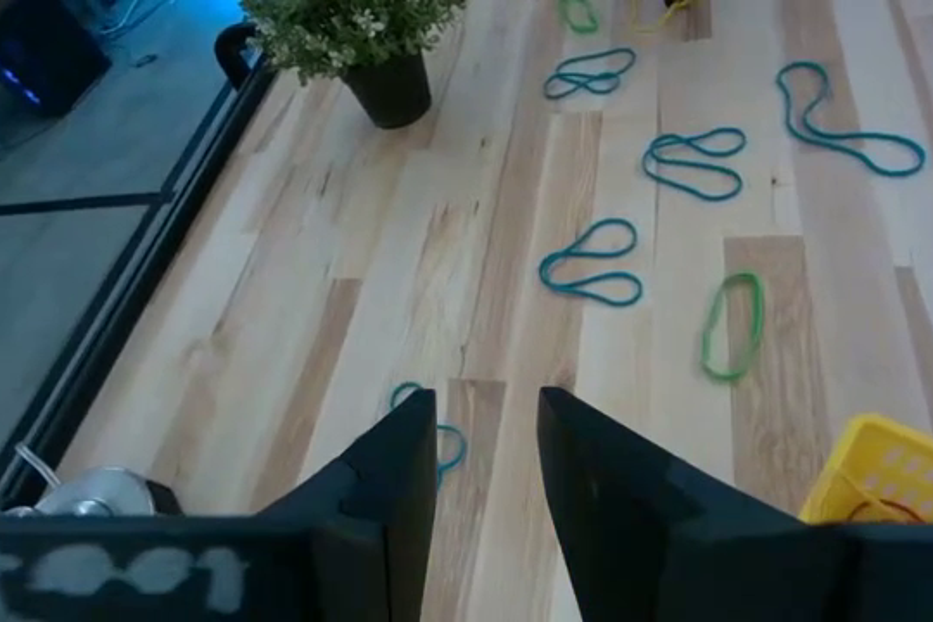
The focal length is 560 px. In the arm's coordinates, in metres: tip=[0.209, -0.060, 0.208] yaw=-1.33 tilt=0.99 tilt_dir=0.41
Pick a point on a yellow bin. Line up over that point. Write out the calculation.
Yellow bin: at (899, 477)
Spot straight below the gripper: (575, 599)
Error right in the picture ~ 0.150 m
Error up in the picture ~ 0.037 m
Picture right, in the arm's axes = (cos(yaw), sin(yaw)) = (cos(-1.33), sin(-1.33)) = (0.238, -0.971)
Picture up, in the arm's axes = (-sin(yaw), cos(yaw)) = (0.971, 0.238)
Move = error right * picture right + error up * picture up = 0.150 * (0.238, -0.971) + 0.037 * (0.971, 0.238) = (0.072, -0.137) m
Goal = tip + move = (0.209, -0.060) + (0.072, -0.137) = (0.281, -0.197) m
Length of the move = sqrt(0.072**2 + (-0.137)**2) = 0.155 m
Lined up to begin with (within 0.02 m)? 0.155 >= 0.02, so no
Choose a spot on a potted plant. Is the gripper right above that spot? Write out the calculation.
Potted plant: at (358, 42)
Spot straight below the gripper: (575, 599)
Error right in the picture ~ -0.102 m
Error up in the picture ~ 0.366 m
Picture right, in the arm's axes = (cos(yaw), sin(yaw)) = (cos(-1.33), sin(-1.33)) = (0.238, -0.971)
Picture up, in the arm's axes = (-sin(yaw), cos(yaw)) = (0.971, 0.238)
Move = error right * picture right + error up * picture up = -0.102 * (0.238, -0.971) + 0.366 * (0.971, 0.238) = (0.331, 0.186) m
Goal = tip + move = (0.209, -0.060) + (0.331, 0.186) = (0.540, 0.126) m
Length of the move = sqrt(0.331**2 + 0.186**2) = 0.380 m
Lined up (within 0.02 m)? 0.380 >= 0.02, so no
